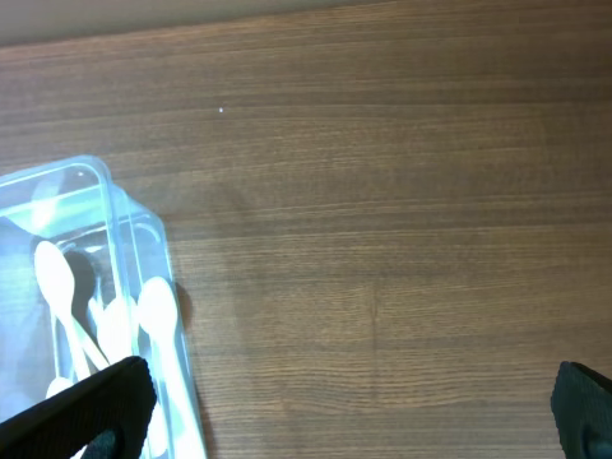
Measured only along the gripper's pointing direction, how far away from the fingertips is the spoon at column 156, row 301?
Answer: Approximately 21.3 cm.
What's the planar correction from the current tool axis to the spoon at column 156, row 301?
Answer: Move 16.4 cm left and 12.6 cm down.
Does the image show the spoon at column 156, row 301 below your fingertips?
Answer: No.
